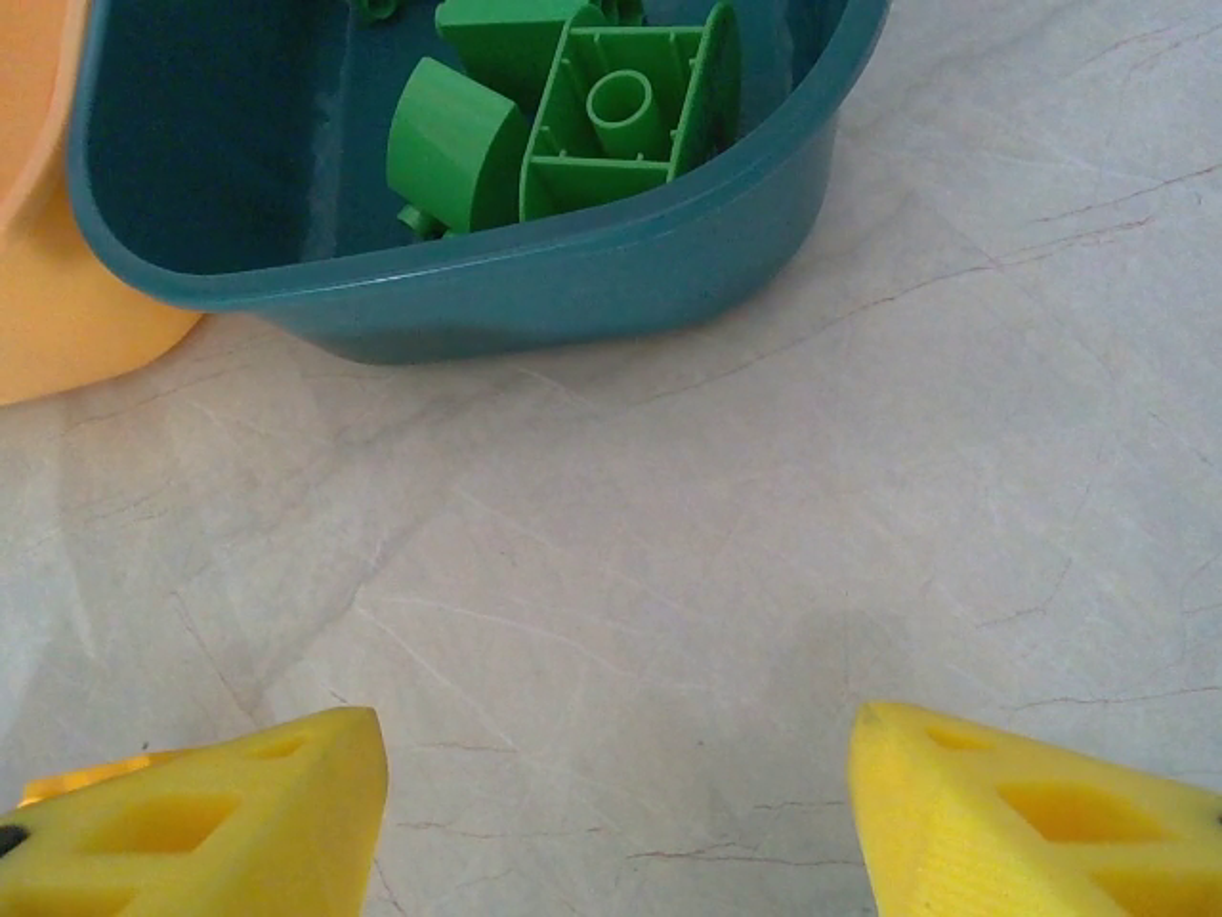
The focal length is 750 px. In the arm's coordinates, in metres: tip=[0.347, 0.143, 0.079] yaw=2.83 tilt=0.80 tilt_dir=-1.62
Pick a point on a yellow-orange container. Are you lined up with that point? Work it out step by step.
Yellow-orange container: pixel (73, 325)
Where the gripper would land, going straight down: (699, 726)
Offset right in the picture ≈ -0.148 m
Offset up in the picture ≈ 0.096 m
Picture right, in the arm's axes = (cos(yaw), sin(yaw)) = (cos(2.83), sin(2.83)) = (-0.952, 0.307)
Picture up, in the arm's axes = (-sin(yaw), cos(yaw)) = (-0.307, -0.952)
Move = offset right × picture right + offset up × picture up = -0.148 × (-0.952, 0.307) + 0.096 × (-0.307, -0.952) = (0.111, -0.137) m
Target = tip + move = (0.347, 0.143) + (0.111, -0.137) = (0.458, 0.006) m
Distance to move = √(0.111² + (-0.137)²) = 0.176 m
Lined up (within 0.02 m)? 0.176 ≥ 0.02, so no
